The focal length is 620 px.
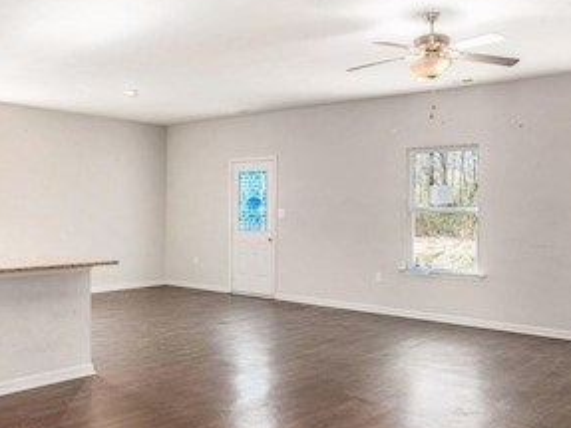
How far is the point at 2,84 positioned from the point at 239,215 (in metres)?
3.85

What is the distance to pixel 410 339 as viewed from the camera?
20.5 feet

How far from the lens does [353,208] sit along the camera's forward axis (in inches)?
316

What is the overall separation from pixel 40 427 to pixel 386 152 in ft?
17.8

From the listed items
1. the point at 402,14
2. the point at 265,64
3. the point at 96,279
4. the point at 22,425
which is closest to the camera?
the point at 22,425

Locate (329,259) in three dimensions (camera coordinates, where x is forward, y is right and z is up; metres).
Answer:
(8.24, 0.54, -0.61)

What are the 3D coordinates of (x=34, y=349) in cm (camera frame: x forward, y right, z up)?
(428, -183, -98)

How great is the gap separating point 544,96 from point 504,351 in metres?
2.68

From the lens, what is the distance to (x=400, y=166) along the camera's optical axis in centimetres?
762

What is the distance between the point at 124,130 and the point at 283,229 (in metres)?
3.01

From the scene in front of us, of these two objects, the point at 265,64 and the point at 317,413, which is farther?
the point at 265,64

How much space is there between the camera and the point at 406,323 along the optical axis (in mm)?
7105

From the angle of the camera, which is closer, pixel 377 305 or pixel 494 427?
pixel 494 427

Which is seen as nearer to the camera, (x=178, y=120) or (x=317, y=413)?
(x=317, y=413)

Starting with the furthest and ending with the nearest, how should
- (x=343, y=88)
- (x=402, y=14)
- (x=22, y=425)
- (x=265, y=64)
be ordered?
(x=343, y=88)
(x=265, y=64)
(x=402, y=14)
(x=22, y=425)

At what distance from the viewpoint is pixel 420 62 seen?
4.70 m

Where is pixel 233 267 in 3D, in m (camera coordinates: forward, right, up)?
(9.29, -0.81, -0.82)

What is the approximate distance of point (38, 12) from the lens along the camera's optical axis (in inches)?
170

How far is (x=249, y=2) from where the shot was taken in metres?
4.24

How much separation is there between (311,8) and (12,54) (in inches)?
112

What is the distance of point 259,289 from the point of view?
29.5 ft

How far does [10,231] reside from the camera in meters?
7.85

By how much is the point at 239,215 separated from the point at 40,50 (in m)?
4.44
